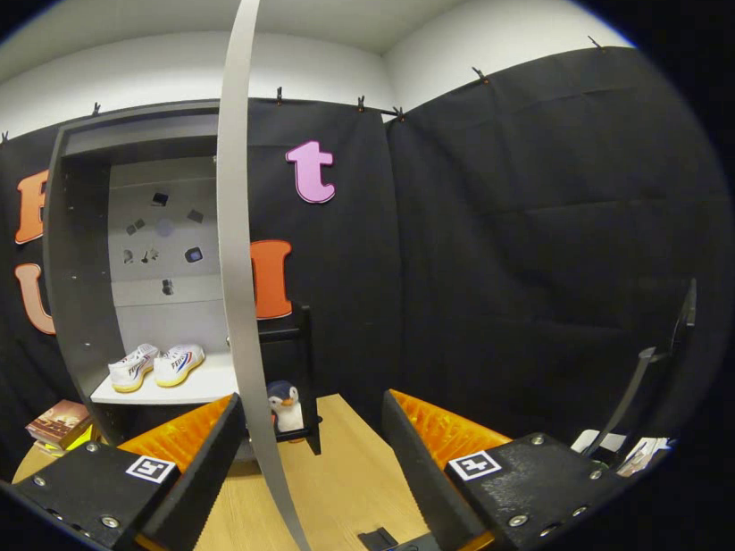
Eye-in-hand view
Question: Distance, the pale shelf seen at 203,388 to the grey back panel seen at 163,247 (m)? Roughly is fine. Number only.
Answer: 0.42

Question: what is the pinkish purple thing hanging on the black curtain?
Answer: it's a cutout of the letter t.

Question: How distant is the shoe cabinet seen at 80,282 from the spot at pixel 151,464 (m)? Roughly is fine. Number only.
Answer: 0.60

Question: Please compute the straight-line distance between the spot at pixel 456,211 and the point seen at 344,480. I need it in m. Roughly is fine. Number only.
Answer: 1.00

Question: What's the camera depth reading for the pale shelf seen at 203,388 (m)? Roughly is fine. Number only.
Answer: 0.46

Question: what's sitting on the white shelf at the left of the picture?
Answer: a pair of white shoes

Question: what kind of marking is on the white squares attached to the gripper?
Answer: they have a blocky black and white pattern, like a printed tag marker.

